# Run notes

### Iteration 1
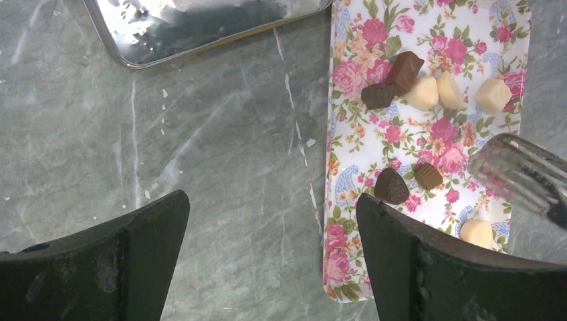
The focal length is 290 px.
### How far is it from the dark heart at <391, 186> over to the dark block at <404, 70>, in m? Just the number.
0.106


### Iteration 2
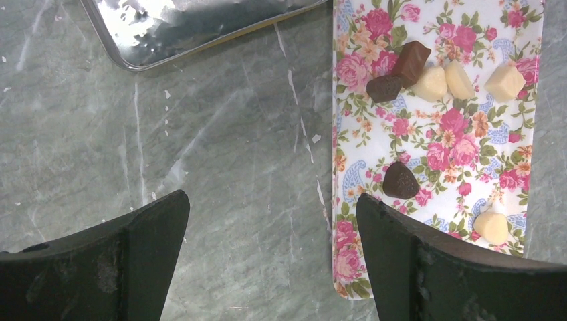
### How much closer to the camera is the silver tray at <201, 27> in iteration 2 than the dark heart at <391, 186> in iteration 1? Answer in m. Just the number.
0.044


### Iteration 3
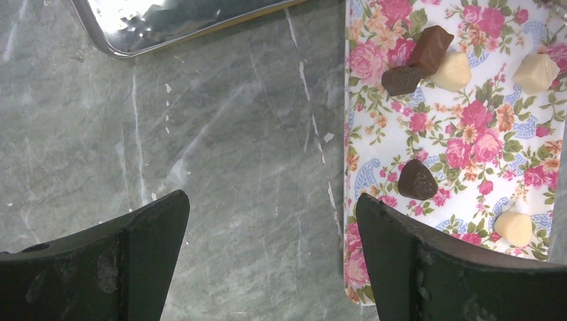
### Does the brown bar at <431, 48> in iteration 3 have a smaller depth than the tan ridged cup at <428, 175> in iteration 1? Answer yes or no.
yes

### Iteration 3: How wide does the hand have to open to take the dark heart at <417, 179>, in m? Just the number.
0.033

